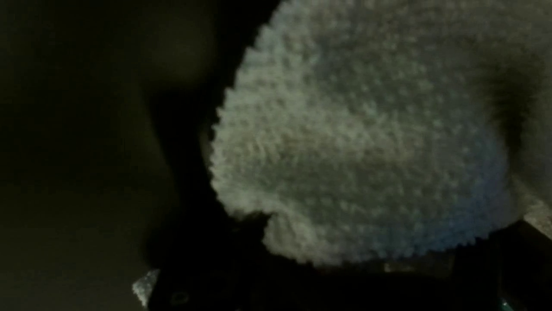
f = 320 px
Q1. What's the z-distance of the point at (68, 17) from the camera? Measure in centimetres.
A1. 6 centimetres

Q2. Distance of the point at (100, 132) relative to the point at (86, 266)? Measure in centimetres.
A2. 5 centimetres

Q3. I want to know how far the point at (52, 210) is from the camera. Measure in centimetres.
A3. 9 centimetres

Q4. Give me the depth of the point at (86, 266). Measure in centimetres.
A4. 11 centimetres

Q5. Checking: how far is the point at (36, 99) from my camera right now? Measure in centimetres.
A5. 7 centimetres

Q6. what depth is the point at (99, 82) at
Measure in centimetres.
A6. 7 centimetres

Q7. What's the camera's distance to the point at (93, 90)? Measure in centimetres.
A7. 7 centimetres

